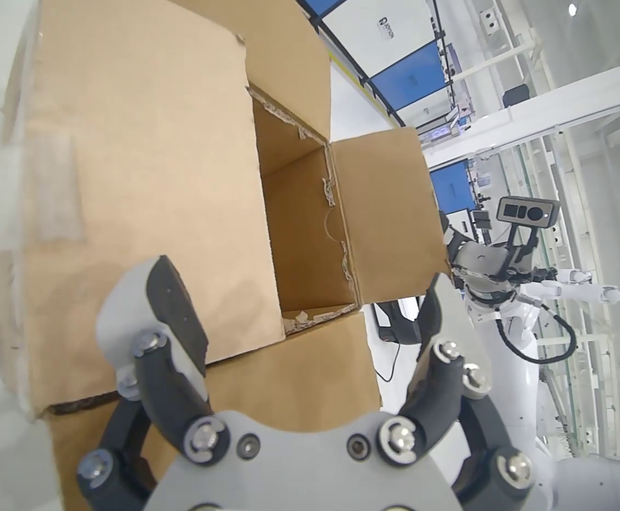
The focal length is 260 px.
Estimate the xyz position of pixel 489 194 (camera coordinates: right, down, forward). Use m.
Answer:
(5.394, -1.824, 7.872)

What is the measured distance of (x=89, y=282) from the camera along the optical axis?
0.11 meters

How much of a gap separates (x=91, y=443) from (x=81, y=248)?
0.272 feet

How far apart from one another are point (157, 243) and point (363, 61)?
4.07m

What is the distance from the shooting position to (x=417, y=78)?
3.95m

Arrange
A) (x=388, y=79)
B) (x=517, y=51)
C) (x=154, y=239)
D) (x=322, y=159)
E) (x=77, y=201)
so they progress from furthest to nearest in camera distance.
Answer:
1. (x=517, y=51)
2. (x=388, y=79)
3. (x=322, y=159)
4. (x=154, y=239)
5. (x=77, y=201)

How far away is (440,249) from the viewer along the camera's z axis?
33.3 centimetres

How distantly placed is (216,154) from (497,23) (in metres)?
8.95

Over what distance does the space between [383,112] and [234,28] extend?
5.00m

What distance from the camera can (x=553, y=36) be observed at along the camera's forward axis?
18.245 ft

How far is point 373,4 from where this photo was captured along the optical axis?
2.46 m

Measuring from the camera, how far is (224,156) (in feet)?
0.61

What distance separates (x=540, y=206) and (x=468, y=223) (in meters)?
2.69

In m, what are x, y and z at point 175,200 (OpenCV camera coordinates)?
(-0.078, -0.032, 0.151)

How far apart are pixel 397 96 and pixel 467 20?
12.582 feet

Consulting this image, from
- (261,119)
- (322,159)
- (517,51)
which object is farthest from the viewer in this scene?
(517,51)

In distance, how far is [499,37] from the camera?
231.90 inches

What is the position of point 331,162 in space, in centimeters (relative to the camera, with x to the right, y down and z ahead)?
(3.0, -13.1, 37.2)

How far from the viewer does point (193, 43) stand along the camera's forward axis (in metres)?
0.18

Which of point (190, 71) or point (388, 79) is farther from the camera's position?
point (388, 79)

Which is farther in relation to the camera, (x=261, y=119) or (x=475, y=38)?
(x=475, y=38)

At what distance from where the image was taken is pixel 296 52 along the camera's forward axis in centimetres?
29.7

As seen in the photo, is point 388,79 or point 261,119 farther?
point 388,79
